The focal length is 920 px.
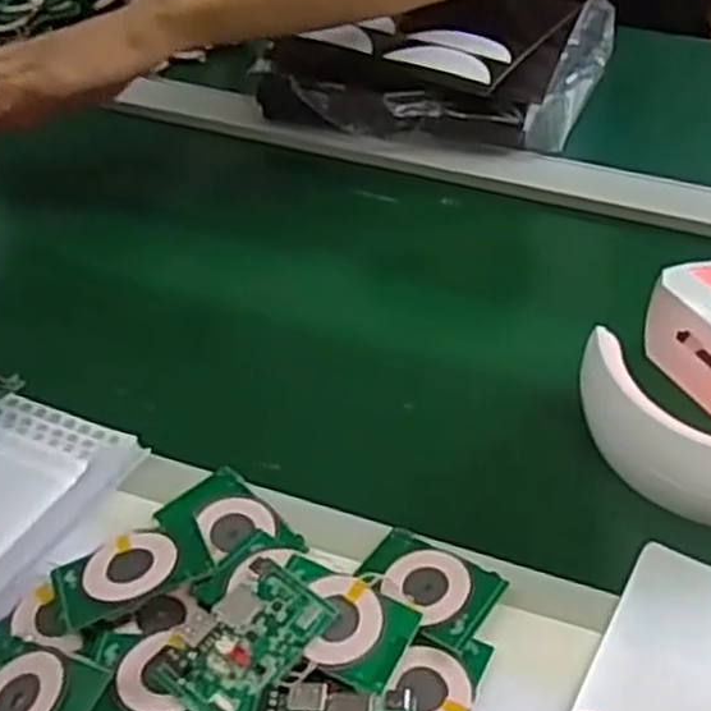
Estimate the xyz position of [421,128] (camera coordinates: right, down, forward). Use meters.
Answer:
(0.049, -0.164, 0.661)

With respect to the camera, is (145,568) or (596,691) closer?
(596,691)

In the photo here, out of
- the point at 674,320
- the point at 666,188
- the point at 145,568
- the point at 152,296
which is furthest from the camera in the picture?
the point at 152,296

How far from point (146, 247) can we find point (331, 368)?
23.6cm

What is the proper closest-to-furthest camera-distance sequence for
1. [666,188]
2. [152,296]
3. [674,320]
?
1. [674,320]
2. [666,188]
3. [152,296]

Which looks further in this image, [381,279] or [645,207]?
[381,279]

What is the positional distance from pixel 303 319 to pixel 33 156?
0.305 m

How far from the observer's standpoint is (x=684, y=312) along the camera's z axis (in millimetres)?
477

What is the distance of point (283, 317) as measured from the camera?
2.952ft

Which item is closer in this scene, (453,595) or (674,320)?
(453,595)

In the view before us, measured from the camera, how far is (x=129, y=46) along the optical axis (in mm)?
617

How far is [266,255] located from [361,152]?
21.3 cm

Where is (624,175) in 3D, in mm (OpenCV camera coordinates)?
(196, -131, 649)

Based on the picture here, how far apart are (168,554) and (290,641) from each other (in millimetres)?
71

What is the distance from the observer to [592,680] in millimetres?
365

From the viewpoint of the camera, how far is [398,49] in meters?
0.691

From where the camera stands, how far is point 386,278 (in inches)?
37.02

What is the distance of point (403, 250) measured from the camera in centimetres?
93.6

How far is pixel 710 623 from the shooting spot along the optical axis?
38.4 centimetres

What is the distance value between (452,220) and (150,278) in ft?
1.026

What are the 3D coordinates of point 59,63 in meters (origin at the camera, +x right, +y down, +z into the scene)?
(-0.181, -0.182, 0.598)

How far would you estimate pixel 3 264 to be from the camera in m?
0.679

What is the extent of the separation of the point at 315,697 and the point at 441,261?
0.653m
